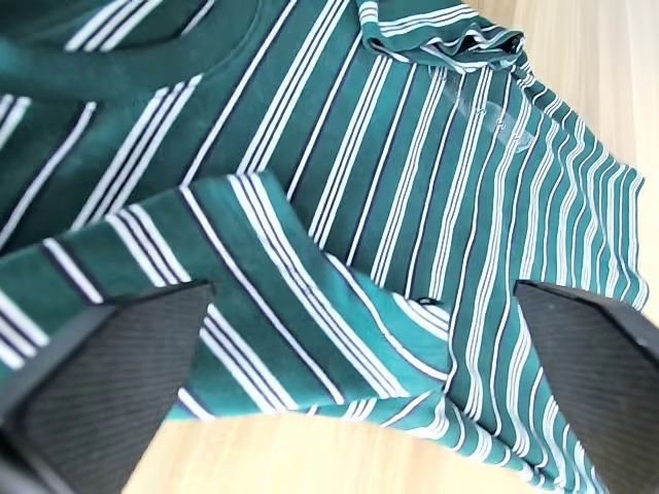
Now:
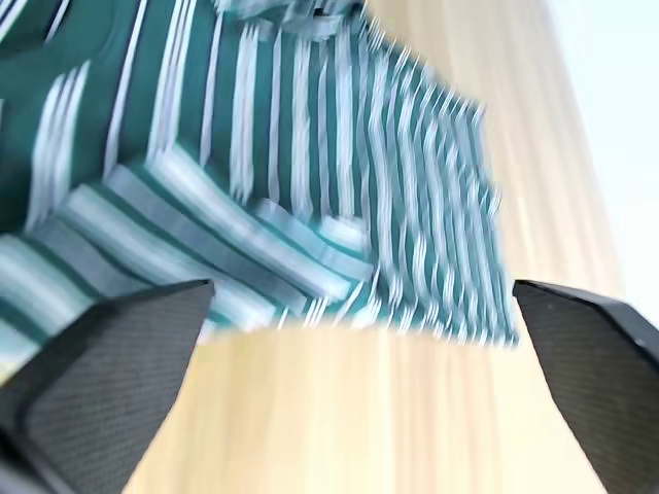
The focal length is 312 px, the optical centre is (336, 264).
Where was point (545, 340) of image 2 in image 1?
on the gripper
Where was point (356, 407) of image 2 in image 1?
out of view
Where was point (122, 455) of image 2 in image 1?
on the gripper
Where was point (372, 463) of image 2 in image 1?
out of view
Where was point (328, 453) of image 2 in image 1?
out of view
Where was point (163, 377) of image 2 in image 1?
on the gripper
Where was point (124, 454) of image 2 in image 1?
on the gripper
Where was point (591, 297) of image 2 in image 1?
on the gripper
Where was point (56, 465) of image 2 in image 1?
on the gripper
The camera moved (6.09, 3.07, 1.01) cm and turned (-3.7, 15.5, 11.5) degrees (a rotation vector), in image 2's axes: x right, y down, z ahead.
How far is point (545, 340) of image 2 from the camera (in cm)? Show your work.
Same point in image 1: it moves with the camera, so can't triangulate
Depth by eye ≈ 8.1 cm
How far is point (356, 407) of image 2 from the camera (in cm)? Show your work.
Same point in image 1: out of view, so can't triangulate
Depth by eye ≈ 20.6 cm
